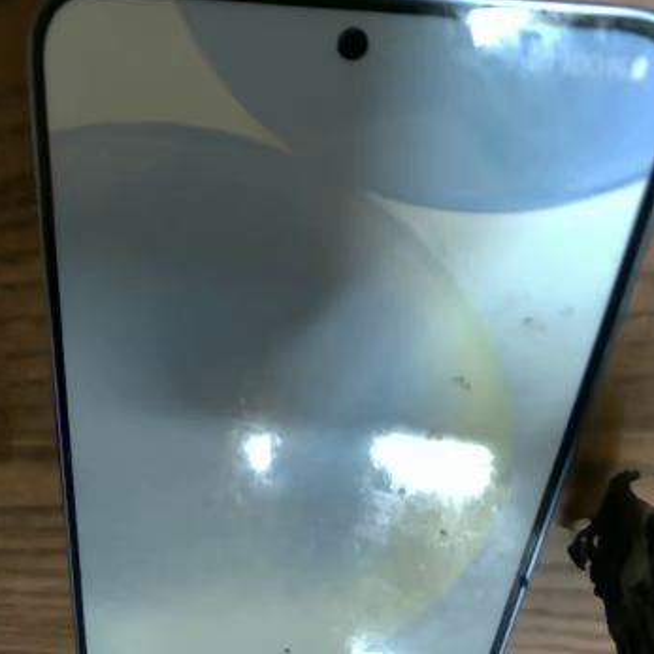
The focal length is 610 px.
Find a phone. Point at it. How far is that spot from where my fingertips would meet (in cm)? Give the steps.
Where the fingertips would meet: pixel (257, 532), depth ≈ 9.5 cm
Phone: pixel (351, 166), depth ≈ 7.6 cm
Forward = object depth − fingertip depth = 7.6 − 9.5 = -1.9 cm
Right of the fingertips ≈ 1.2 cm
Down from the fingertips ≈ -5.2 cm
Distance = √(forward² + right² + down²) = √((-1.9)² + 1.2² + (-5.2)²) = 5.7 cm
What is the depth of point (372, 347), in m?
0.086
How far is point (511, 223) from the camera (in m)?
0.078
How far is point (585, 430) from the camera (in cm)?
9.4
